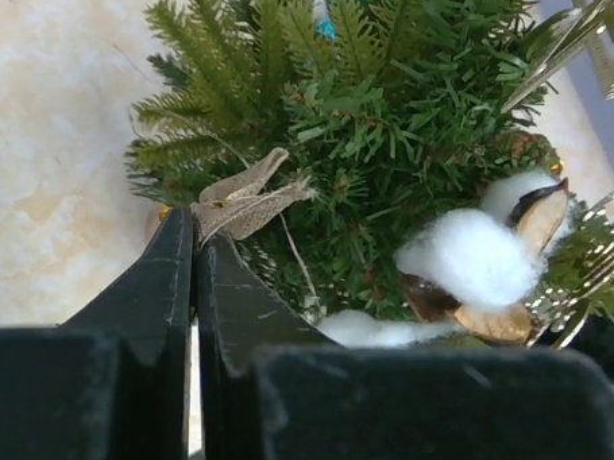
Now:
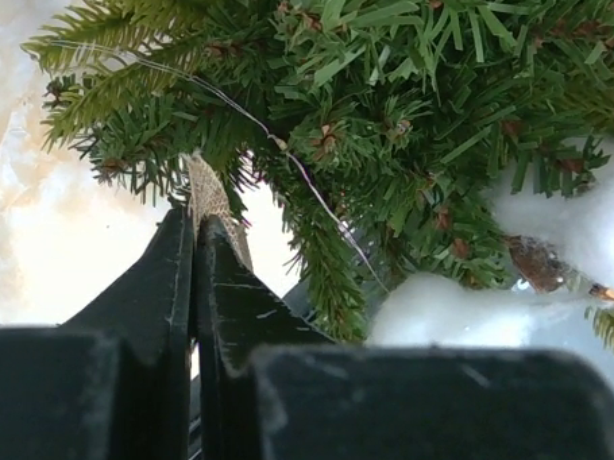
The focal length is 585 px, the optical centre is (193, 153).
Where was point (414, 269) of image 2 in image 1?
[346, 305]
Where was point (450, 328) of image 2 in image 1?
[352, 338]
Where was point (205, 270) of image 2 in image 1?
on the gripper
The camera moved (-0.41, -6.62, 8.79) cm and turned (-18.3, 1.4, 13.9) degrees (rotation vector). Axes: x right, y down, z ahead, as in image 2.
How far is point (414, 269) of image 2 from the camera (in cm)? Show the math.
Match in image 1: (346, 305)
Lens distortion: small
Without the rotation = (346, 305) rotated by (18.3, -1.4, -13.9) degrees = (337, 78)
Parallax in y = 78 - 269 = -191 px
Pixels from centre = 78 - 153 = -75 px
Depth = (focal length · move down - pixels from centre · move ahead) / parallax = (585 · (-6.62) - (-75) · 8.79) / (-191) = (-3872.7 - (-659.25)) / (-191) = -3213.45 / (-191) = 16.8 cm
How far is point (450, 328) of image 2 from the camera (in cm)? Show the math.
Match in image 1: (352, 338)
Lens distortion: small
Without the rotation = (352, 338) rotated by (18.3, -1.4, -13.9) degrees = (347, 107)
Parallax in y = 107 - 328 = -221 px
Pixels from centre = 107 - 153 = -46 px
Depth = (focal length · move down - pixels from centre · move ahead) / parallax = (585 · (-6.62) - (-46) · 8.79) / (-221) = (-3872.7 - (-404.34)) / (-221) = -3468.36 / (-221) = 15.7 cm
